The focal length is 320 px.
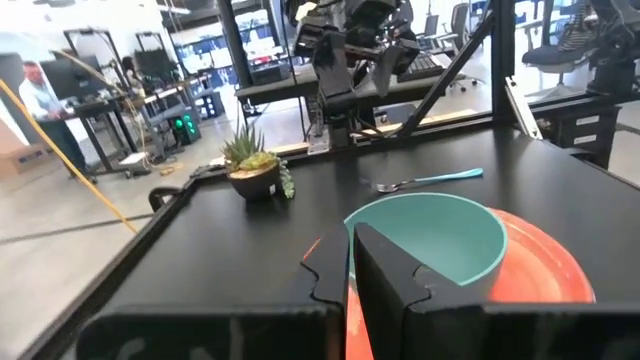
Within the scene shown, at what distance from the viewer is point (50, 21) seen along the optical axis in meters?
3.69

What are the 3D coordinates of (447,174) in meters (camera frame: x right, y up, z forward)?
(0.215, 0.015, 0.555)

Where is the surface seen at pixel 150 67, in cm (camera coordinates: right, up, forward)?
(-237.5, 159.4, 443.0)

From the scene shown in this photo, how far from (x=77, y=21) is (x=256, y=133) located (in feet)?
15.10

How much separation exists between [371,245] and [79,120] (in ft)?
15.31

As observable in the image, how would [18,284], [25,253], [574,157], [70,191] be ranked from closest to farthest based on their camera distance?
[574,157], [18,284], [25,253], [70,191]

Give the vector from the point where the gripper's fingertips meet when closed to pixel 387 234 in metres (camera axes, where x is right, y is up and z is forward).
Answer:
(0.062, -0.038, 0.249)

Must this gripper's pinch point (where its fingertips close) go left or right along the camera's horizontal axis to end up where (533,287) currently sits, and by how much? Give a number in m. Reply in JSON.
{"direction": "right", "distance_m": 0.183}

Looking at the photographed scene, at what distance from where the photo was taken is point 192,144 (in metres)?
4.75

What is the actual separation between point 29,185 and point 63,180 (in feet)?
1.86

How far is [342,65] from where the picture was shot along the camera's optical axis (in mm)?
440

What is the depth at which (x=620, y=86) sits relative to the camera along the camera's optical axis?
0.69m

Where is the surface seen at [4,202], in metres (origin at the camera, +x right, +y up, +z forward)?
(-4.059, -0.249, 4.091)

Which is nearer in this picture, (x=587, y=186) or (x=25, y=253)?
(x=587, y=186)

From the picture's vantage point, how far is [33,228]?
3.07 meters

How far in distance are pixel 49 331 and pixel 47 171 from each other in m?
6.15

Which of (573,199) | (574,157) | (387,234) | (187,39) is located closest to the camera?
(387,234)

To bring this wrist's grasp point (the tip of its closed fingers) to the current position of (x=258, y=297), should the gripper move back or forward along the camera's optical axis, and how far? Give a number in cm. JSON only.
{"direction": "forward", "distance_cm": 27.3}

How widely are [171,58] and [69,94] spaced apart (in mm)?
1487

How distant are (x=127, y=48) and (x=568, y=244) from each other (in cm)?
516.3

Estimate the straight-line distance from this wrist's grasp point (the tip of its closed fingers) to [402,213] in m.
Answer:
0.26

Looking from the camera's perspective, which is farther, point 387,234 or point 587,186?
point 587,186

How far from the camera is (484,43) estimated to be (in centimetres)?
65.9

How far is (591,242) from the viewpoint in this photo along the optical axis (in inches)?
13.54

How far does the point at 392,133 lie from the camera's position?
0.74m

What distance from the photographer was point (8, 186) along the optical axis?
4681mm

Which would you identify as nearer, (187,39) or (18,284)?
(18,284)
